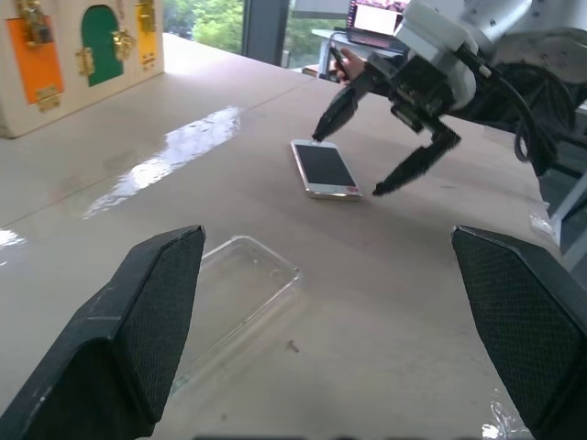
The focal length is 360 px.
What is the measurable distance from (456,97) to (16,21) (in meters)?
0.367

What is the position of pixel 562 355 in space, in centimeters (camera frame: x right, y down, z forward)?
(4.5, 2.3, 6.0)

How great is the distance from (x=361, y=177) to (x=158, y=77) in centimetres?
35.4

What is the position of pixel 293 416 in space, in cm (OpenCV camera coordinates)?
(-0.1, 9.4, 17.1)

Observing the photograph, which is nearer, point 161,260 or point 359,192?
point 161,260

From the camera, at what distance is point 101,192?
290 mm

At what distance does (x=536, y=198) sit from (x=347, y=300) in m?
0.300

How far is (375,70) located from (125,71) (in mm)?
336

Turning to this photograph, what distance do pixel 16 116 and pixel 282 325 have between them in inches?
12.63

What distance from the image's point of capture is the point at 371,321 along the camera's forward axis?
226mm

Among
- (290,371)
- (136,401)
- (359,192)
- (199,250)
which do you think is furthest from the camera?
(359,192)

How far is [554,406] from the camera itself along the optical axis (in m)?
0.062

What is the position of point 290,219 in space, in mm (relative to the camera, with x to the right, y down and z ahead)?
(-4, 0, 296)

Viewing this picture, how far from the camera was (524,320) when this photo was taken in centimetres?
7.0

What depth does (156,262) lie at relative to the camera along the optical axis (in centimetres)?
7.0

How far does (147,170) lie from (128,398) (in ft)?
0.973

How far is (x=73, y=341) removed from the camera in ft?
0.183

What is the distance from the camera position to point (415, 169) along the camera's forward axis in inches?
11.68

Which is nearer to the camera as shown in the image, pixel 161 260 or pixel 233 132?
pixel 161 260

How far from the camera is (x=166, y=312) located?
0.074m

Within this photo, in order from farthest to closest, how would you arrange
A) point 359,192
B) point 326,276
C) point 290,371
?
point 359,192, point 326,276, point 290,371

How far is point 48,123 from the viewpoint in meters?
0.369
